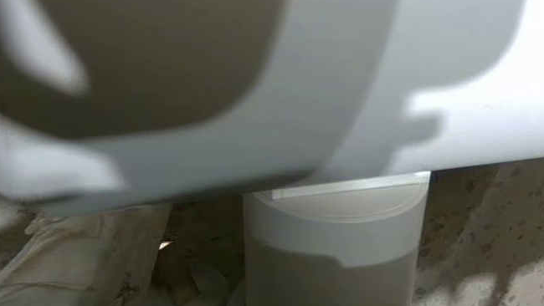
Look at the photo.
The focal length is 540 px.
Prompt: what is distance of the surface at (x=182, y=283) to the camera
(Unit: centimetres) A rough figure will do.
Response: 13 centimetres.

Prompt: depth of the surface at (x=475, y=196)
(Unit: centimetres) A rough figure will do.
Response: 16 centimetres.

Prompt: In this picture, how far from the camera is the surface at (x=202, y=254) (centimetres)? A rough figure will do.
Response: 15 centimetres.

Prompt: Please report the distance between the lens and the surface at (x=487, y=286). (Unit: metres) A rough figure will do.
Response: 0.18 metres.

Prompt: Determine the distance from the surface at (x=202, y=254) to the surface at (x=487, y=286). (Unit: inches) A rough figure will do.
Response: 4 inches.

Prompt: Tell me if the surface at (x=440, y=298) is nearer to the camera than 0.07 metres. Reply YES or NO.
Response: NO.

